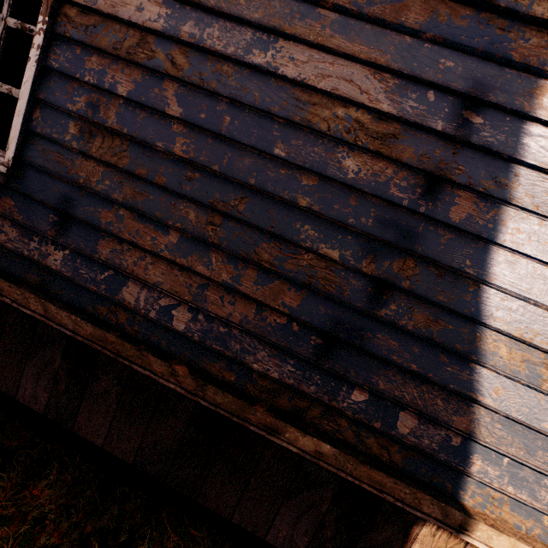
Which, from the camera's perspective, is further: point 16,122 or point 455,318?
point 16,122

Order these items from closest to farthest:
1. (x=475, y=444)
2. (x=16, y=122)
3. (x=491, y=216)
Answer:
(x=491, y=216) < (x=475, y=444) < (x=16, y=122)

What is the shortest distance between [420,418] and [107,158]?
2581 mm

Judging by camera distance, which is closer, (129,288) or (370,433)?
(370,433)

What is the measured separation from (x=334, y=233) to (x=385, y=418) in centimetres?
118

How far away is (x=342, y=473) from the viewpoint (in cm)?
165

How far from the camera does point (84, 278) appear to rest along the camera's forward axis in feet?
6.32

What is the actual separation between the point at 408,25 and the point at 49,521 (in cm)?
367

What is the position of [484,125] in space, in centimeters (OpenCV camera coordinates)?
(112, -79, 146)

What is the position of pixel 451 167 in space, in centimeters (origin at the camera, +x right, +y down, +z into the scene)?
(97, -58, 150)

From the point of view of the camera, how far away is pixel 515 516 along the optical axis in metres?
1.62

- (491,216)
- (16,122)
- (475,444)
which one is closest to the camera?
(491,216)

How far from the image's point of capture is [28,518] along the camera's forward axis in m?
1.76

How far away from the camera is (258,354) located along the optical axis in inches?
70.0

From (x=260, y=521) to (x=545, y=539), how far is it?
5.75 feet

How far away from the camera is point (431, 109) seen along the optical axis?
1.49m

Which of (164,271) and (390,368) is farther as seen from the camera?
(164,271)

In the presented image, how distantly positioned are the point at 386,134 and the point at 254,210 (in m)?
0.86

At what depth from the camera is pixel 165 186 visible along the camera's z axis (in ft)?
5.79

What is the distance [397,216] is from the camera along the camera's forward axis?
5.16ft

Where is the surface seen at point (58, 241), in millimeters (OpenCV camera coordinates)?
(-1516, -232, 1929)

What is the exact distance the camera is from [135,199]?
5.95ft

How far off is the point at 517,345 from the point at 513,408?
37cm
